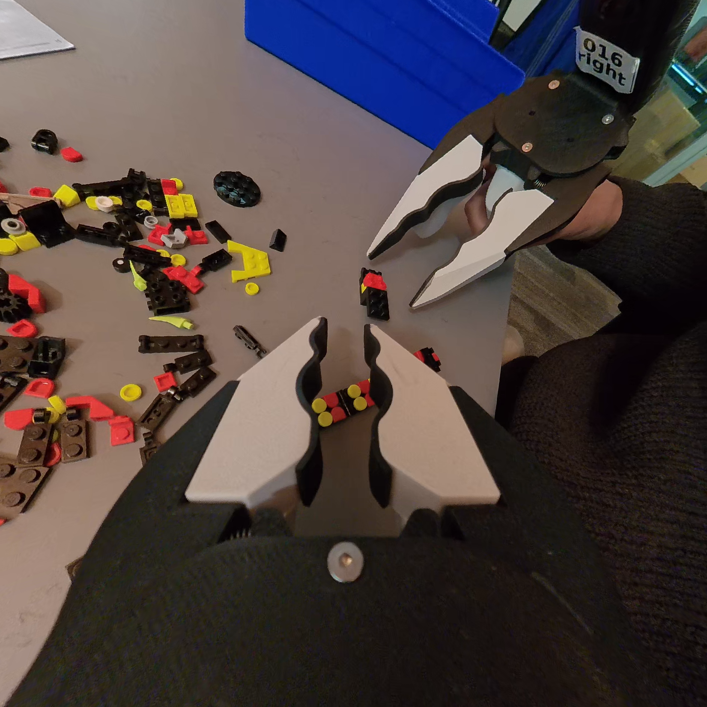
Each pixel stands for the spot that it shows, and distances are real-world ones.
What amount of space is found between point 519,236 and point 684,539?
6.67 inches

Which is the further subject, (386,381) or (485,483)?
(386,381)

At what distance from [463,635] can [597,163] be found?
0.237 metres

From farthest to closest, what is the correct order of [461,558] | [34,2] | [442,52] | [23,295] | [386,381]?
[442,52]
[34,2]
[23,295]
[386,381]
[461,558]

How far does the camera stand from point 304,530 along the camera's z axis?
0.145 metres

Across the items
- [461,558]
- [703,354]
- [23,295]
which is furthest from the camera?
[703,354]

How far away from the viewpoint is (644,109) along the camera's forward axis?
2.984 m

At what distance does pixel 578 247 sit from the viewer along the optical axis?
0.972 feet

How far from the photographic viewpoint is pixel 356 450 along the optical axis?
174 millimetres

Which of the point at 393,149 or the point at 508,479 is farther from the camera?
the point at 393,149

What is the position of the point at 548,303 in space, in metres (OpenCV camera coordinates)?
(1.148, -0.290, 1.796)

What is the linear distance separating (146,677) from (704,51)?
5.978 metres

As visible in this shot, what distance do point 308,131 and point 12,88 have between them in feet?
0.665

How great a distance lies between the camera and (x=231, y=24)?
315mm

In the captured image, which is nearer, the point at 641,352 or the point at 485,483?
the point at 485,483

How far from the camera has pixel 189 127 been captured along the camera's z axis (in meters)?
0.228

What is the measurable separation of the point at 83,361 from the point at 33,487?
53 mm

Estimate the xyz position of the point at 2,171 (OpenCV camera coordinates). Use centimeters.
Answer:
(-18.6, -9.6, 15.9)

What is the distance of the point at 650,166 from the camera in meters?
3.151

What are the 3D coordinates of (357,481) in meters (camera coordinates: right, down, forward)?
(0.002, 0.071, 0.166)

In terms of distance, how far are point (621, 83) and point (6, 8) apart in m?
0.392

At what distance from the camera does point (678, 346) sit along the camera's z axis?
0.200 meters

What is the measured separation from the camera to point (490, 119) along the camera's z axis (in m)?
0.203
